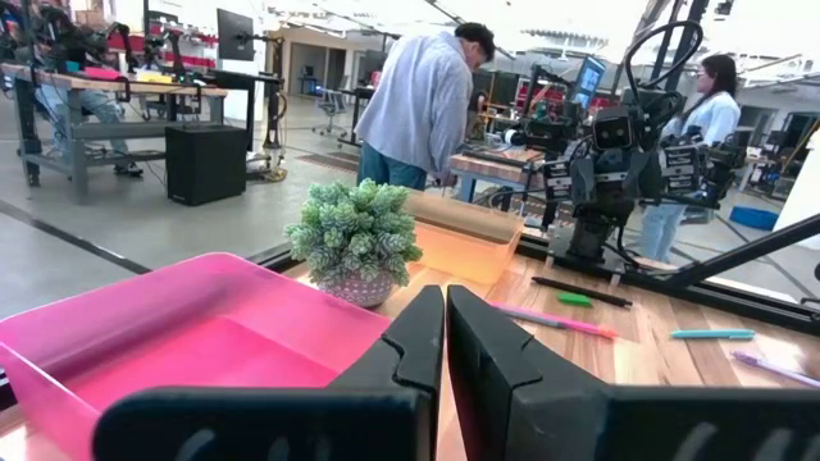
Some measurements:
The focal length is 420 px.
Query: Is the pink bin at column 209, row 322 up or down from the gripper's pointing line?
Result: Down.
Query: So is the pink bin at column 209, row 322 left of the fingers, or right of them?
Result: Left.
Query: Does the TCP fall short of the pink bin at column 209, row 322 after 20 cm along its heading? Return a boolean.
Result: True
